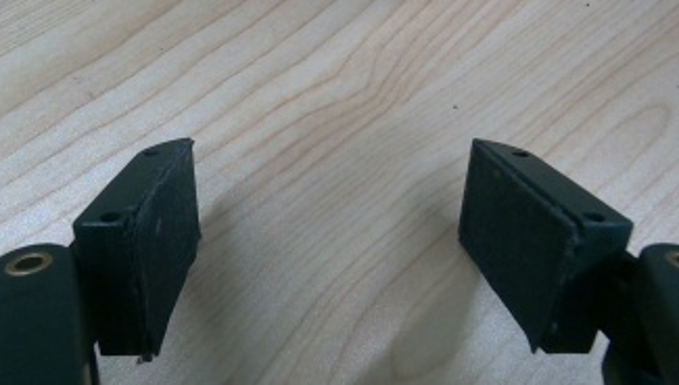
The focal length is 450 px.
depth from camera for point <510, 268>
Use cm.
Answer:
I'd estimate 8cm.
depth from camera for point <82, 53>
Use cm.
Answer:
I'd estimate 12cm.
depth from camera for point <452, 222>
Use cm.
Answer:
I'd estimate 11cm.
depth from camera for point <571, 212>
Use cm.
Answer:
I'd estimate 7cm.
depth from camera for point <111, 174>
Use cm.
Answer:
I'd estimate 11cm.
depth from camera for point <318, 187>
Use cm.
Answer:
I'd estimate 11cm.
